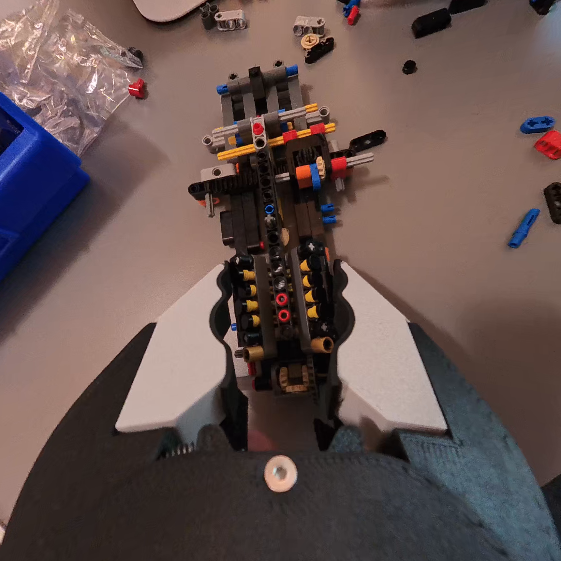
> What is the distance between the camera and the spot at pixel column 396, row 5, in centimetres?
19.5 centimetres.
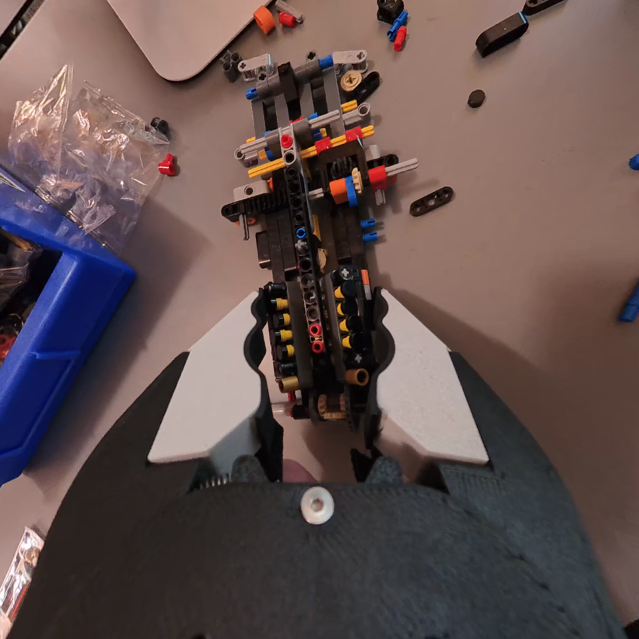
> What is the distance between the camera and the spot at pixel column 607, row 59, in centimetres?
13.4 centimetres.
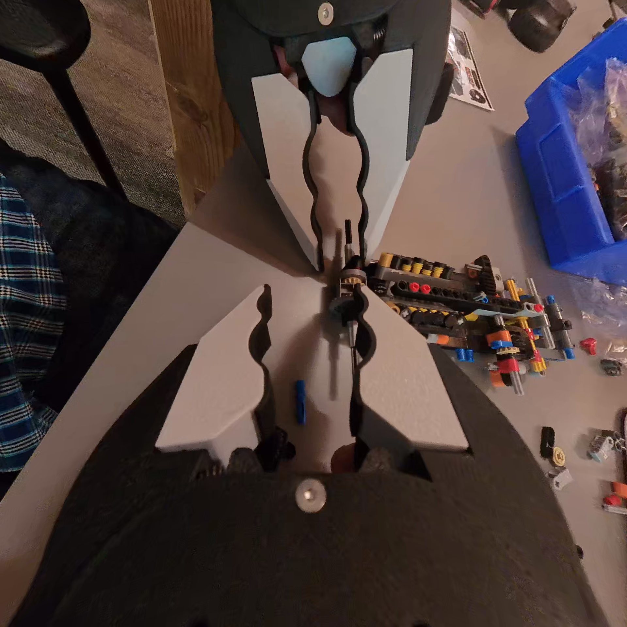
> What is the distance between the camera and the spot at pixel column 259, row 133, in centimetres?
12.7 centimetres.
